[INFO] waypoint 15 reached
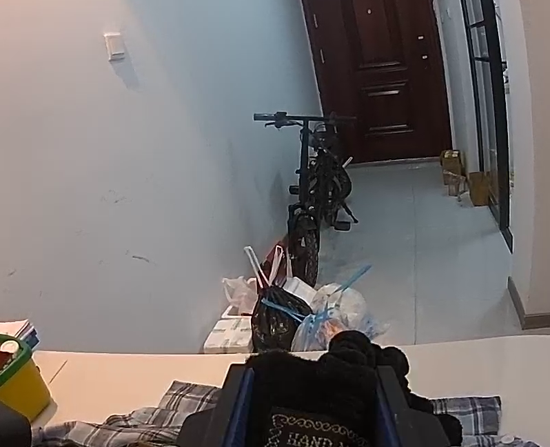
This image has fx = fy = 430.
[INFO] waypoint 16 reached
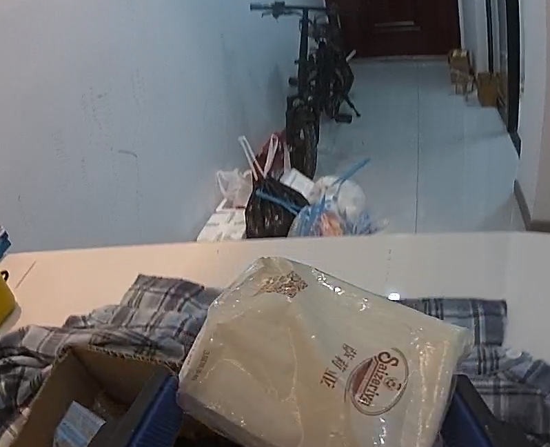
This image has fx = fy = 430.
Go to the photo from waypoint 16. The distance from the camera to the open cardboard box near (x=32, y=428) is 0.2 m.
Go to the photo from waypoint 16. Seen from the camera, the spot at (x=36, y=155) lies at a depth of 0.9 m.
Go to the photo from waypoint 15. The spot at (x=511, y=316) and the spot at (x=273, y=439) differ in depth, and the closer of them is the spot at (x=273, y=439).
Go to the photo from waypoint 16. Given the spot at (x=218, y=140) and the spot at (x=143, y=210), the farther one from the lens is the spot at (x=218, y=140).
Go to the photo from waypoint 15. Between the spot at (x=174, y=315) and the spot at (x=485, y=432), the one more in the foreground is the spot at (x=485, y=432).
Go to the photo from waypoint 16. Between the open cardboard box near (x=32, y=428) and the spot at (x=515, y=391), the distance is 0.3 m.
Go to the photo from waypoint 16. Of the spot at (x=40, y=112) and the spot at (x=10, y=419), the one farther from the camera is the spot at (x=40, y=112).
